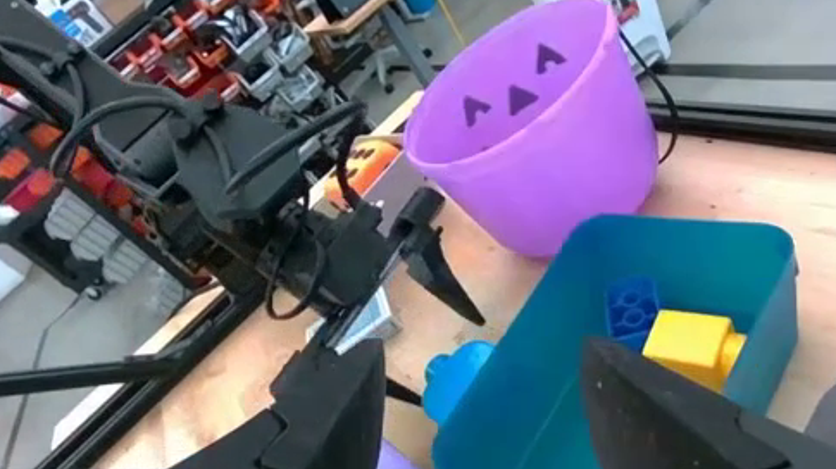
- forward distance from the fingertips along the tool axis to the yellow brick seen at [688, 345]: 0.16 m.
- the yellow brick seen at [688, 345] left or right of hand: Right.
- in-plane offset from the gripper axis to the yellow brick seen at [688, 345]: 0.13 m right, then 0.09 m down.
